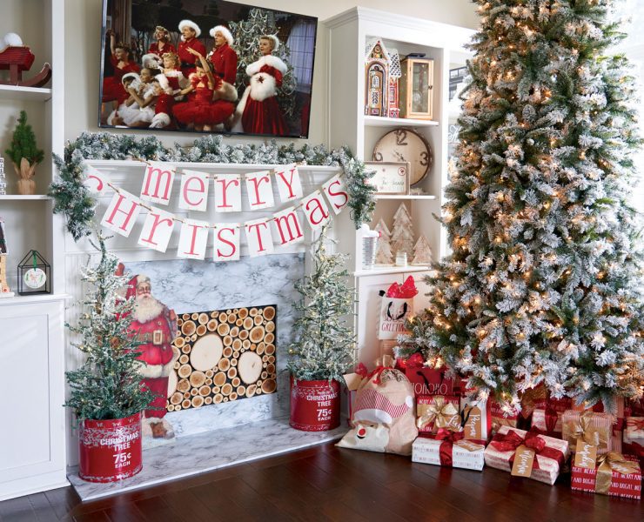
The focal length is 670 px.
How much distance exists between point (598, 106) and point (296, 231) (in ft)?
5.44

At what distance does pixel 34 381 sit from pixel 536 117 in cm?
263

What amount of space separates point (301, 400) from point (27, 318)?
1.52 meters

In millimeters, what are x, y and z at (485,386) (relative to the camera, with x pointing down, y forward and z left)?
(619, 3291, -803)

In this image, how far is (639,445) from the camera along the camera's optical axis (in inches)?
123

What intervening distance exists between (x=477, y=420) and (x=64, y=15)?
280cm

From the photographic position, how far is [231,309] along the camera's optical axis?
12.4 ft

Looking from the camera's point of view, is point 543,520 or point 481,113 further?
point 481,113

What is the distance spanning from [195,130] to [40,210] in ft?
2.84

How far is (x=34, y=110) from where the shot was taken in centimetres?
314

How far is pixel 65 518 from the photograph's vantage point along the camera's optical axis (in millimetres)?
2760

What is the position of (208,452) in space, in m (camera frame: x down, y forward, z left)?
(0.99, 3.45, 0.59)

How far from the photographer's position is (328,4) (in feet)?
13.1

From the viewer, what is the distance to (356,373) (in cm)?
385

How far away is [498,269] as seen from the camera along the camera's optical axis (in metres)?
3.30

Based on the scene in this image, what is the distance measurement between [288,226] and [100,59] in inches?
50.1

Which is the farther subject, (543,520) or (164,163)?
(164,163)

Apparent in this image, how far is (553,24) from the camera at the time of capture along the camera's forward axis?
3.19 m

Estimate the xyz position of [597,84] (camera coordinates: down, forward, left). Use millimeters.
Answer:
(-831, 3156, -1299)

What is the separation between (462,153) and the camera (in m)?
3.49
